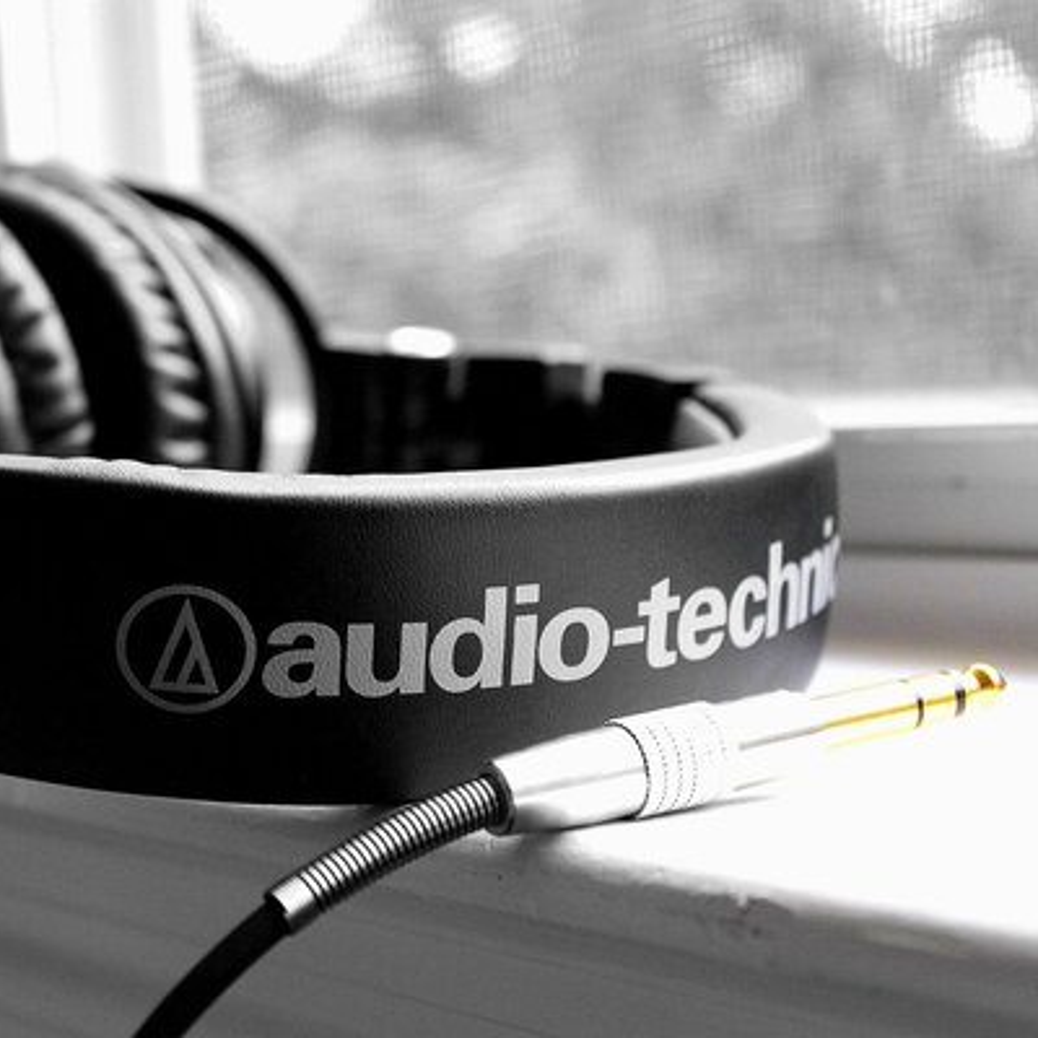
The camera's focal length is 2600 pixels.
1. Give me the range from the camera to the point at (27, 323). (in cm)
Looks like 38.0 cm.
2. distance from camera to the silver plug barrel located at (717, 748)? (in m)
Maybe 0.297 m.
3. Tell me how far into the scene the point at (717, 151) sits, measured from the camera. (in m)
Depth: 0.455 m.
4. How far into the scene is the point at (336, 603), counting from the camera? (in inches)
Looks like 11.6 in.
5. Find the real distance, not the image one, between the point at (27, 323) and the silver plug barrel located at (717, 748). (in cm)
About 13.2 cm, straight-line.
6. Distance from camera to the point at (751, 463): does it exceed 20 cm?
Yes
